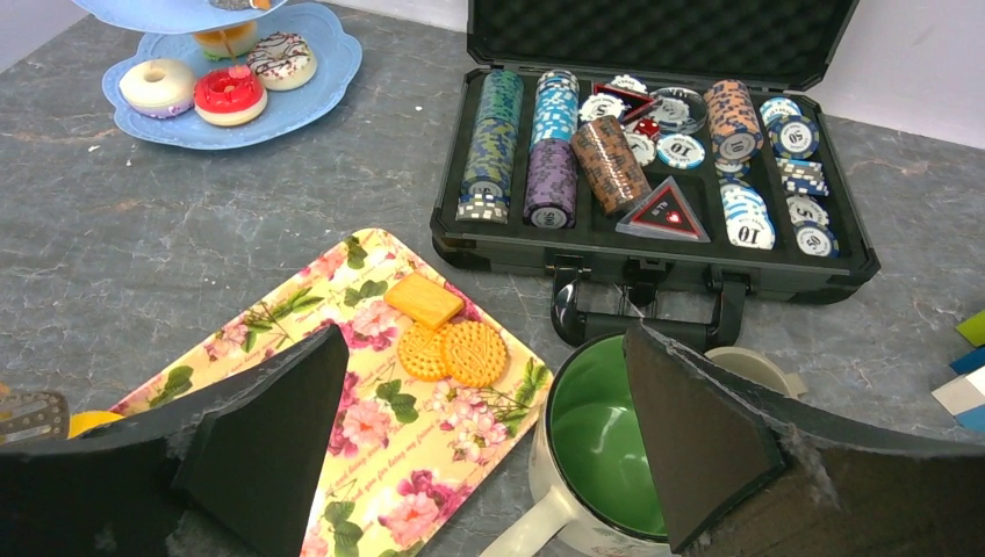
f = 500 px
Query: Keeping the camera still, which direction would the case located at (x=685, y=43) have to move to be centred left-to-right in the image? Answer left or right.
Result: left
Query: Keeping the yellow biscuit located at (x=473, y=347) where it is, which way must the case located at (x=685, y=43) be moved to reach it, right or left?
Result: left
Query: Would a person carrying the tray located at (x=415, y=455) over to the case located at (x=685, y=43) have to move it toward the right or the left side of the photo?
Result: right
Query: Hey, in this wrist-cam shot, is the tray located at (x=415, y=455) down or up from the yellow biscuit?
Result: down
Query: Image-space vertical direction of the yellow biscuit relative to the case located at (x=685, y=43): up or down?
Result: down
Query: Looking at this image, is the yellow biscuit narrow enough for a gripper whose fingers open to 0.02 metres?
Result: Nope
